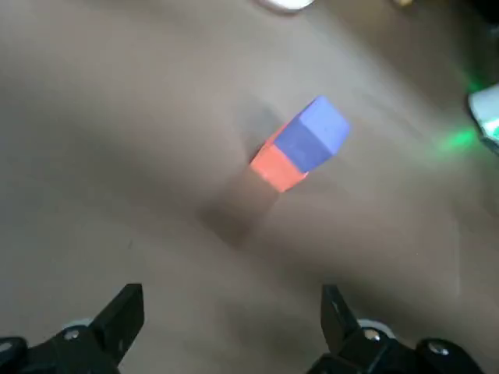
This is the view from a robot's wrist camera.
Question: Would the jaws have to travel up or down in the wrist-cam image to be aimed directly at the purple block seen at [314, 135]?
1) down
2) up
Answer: 2

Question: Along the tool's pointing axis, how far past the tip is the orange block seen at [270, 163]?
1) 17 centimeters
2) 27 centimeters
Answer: 2

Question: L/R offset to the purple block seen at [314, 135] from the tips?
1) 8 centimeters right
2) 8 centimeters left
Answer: 1

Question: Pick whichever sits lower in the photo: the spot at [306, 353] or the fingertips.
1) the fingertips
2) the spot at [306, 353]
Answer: 2

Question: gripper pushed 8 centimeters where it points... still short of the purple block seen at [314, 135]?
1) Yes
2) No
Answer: 1

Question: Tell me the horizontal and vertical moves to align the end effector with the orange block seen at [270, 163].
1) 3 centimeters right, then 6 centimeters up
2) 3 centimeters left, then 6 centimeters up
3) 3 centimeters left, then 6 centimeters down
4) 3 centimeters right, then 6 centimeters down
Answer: 1

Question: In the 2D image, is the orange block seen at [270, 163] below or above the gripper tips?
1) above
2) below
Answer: 1

